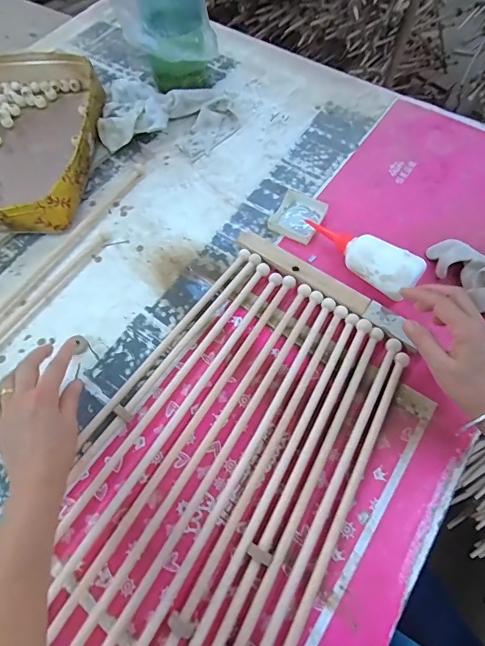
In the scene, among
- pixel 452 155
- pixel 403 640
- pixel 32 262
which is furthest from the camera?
pixel 452 155

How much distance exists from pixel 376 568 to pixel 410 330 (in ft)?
0.838

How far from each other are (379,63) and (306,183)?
3.109 feet

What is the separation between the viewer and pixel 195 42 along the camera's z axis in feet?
2.140

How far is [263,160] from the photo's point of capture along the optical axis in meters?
0.662

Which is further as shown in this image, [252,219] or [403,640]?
[252,219]

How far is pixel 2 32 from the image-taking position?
1.174 metres

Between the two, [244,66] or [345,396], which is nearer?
[345,396]

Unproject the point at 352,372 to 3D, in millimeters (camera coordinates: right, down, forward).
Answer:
(140, 63, 478)

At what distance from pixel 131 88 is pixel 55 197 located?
0.289 meters

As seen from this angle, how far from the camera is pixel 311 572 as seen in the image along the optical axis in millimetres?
389

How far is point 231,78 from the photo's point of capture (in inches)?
29.85

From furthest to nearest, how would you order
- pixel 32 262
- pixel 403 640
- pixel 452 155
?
1. pixel 452 155
2. pixel 32 262
3. pixel 403 640

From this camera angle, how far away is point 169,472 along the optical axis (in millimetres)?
437

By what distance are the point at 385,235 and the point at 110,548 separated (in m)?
0.573

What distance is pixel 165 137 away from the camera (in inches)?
26.80

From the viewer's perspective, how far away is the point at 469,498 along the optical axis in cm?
58.3

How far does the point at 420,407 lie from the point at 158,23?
2.296 ft

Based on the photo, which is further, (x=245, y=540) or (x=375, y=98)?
(x=375, y=98)

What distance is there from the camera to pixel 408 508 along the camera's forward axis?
1.357 feet

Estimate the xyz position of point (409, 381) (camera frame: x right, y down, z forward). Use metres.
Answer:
(0.210, 0.073, 0.474)

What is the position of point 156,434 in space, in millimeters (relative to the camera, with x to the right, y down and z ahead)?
(-104, 135, 457)

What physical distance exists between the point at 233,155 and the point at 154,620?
26.15 inches
